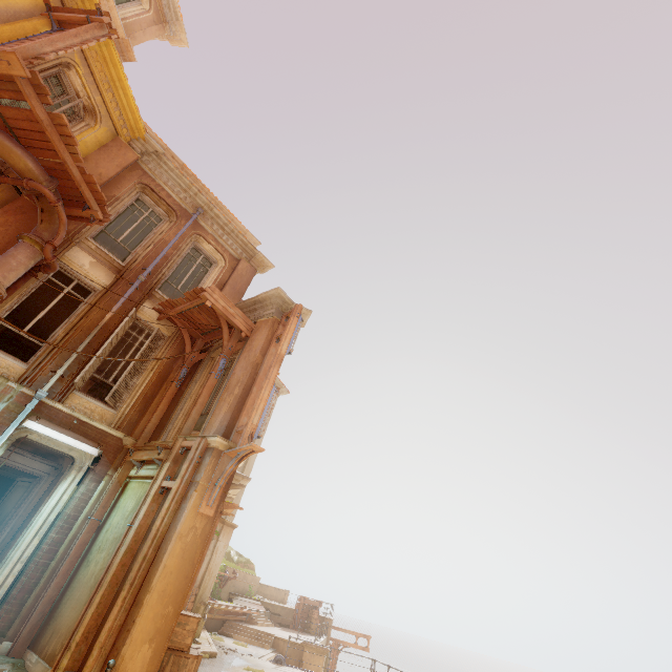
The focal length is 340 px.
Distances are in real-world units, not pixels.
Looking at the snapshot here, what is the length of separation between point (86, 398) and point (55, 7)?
9.53 meters

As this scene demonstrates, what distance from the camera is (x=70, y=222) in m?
9.28

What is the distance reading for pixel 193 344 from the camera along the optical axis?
1097 cm

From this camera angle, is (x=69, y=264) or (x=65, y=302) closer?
(x=69, y=264)

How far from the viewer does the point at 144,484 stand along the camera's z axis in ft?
26.2

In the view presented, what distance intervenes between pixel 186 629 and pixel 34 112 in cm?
1093

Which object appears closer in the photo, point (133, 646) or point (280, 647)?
point (133, 646)

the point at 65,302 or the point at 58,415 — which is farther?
the point at 65,302

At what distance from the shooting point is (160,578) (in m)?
5.86

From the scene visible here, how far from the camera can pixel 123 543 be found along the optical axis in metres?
6.54

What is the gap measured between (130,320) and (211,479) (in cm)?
571

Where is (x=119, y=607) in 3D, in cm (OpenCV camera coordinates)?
(-356, 446, 552)

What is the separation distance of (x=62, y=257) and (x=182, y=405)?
512 cm

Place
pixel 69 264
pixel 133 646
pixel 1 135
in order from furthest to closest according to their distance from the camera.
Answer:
pixel 69 264 → pixel 1 135 → pixel 133 646

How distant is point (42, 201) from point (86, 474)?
21.7 ft

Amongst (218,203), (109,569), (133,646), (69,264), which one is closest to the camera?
(133,646)

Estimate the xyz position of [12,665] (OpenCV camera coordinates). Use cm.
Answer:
(-585, 594, 607)

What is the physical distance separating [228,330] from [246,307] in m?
1.15

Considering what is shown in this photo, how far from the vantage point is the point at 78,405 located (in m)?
8.55

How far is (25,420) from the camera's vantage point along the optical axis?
23.9 feet

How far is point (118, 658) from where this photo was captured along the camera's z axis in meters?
5.21

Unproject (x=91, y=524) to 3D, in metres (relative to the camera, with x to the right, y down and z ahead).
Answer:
(-5.57, 4.30, 7.66)

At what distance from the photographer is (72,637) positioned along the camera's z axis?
5688 mm
